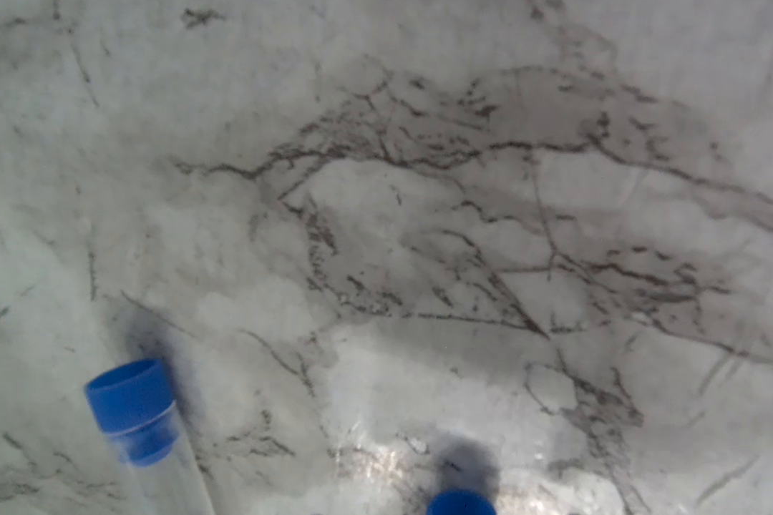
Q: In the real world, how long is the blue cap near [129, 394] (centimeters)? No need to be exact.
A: about 2 centimeters
